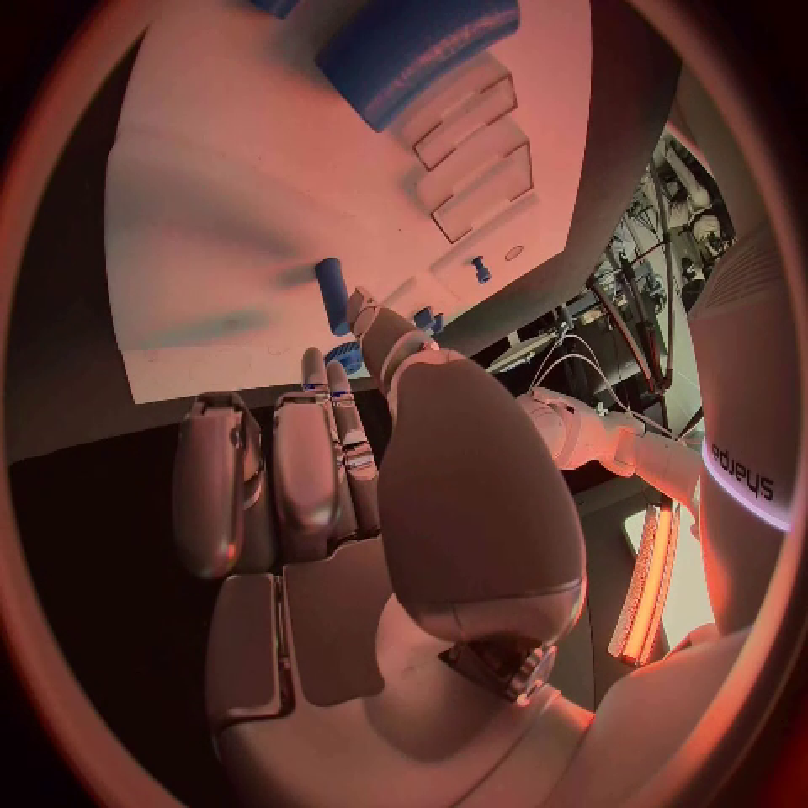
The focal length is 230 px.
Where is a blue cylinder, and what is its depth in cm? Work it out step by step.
Location: (329, 270)
Edge pixels: (325, 260), (345, 333)
Apparent size = sqrt((345 - 325)^2 + (333 - 260)^2) = 76 px
Real size ≈ 4.2 cm
Depth = focal length * real size / apparent size = 230 * 4.2 / 76 = 12.7 cm
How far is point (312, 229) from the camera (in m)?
0.11
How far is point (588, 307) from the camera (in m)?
0.98
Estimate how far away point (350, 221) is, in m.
0.12
